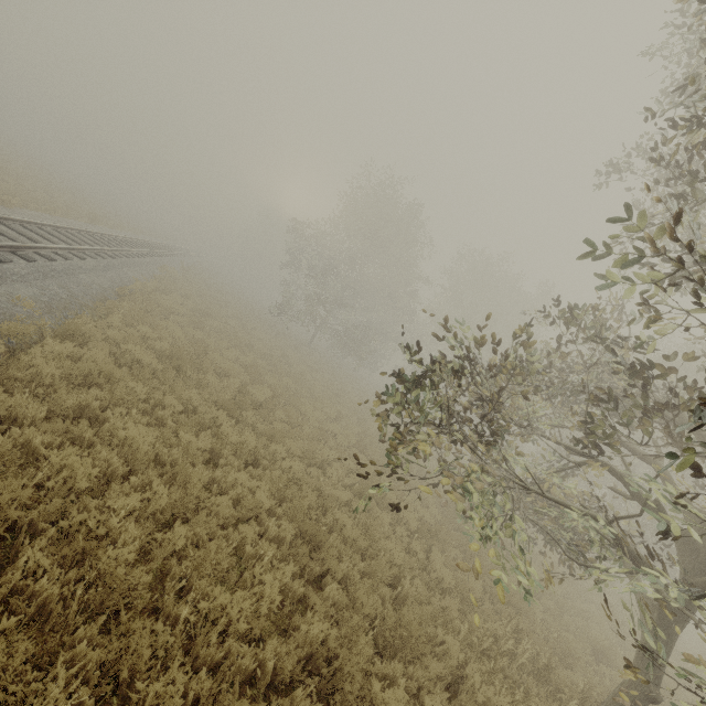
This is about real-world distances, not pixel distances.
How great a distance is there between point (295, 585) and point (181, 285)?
22072 millimetres

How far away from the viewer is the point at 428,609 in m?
6.41

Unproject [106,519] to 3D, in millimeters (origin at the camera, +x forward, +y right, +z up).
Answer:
(4559, -3184, -2144)

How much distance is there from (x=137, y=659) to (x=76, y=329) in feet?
23.4

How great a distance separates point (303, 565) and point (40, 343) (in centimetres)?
671

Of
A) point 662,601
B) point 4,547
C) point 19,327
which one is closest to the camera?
point 4,547

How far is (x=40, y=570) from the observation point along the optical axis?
11.4 feet

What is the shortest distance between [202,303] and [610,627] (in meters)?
24.2

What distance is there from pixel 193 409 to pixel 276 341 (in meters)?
15.8

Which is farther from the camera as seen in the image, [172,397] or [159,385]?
[159,385]

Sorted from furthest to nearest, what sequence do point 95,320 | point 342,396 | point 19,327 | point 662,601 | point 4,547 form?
point 342,396
point 95,320
point 19,327
point 662,601
point 4,547

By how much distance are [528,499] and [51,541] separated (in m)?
8.49

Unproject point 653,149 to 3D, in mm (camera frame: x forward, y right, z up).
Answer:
(5285, 4501, 3047)

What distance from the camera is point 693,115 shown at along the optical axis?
171 inches

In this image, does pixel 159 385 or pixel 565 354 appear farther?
pixel 159 385

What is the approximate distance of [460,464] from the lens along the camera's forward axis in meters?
5.78

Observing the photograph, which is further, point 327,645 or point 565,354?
point 565,354

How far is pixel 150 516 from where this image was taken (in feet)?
16.5

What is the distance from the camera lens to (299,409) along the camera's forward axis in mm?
14180

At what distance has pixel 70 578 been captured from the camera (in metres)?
3.62

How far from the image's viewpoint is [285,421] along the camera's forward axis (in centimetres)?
1207

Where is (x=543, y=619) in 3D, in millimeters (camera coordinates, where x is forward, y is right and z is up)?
(10133, 5462, -7647)
